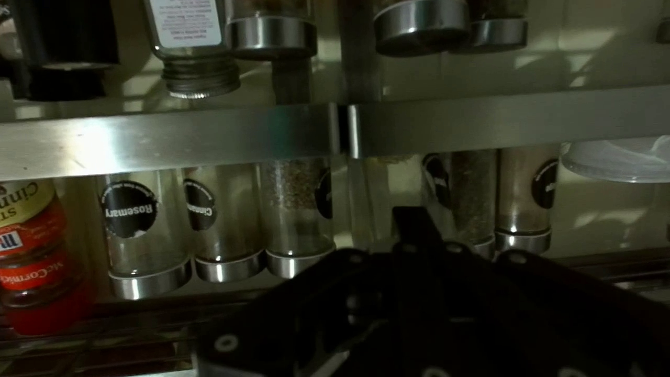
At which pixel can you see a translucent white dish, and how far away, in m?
[617,159], 0.204 m

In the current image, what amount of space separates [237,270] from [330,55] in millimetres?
146

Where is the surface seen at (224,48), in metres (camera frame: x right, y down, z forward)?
(-0.059, -0.074, 0.202)

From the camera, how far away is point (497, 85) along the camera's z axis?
26.1 centimetres

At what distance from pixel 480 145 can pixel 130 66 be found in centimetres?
21.0

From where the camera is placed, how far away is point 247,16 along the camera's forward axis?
17.3 centimetres

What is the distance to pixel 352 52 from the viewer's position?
0.803 feet

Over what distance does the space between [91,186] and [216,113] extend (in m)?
0.13

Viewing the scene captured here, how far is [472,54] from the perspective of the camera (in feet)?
0.84

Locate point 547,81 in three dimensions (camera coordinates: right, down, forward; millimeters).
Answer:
(144, -74, 264)

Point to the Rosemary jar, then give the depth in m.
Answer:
(129,214), 0.203 m

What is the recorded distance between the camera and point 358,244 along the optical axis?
27.2 cm

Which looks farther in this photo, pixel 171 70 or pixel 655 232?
pixel 655 232

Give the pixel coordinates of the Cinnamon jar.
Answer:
(230,225)

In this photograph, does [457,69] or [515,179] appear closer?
[515,179]

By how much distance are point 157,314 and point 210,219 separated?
97mm

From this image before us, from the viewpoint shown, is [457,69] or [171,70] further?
[457,69]

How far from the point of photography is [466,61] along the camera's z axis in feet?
0.84

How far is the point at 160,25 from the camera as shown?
188 millimetres

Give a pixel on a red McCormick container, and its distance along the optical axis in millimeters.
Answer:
(38, 274), 216 millimeters

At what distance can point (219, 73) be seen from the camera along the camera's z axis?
8.26 inches
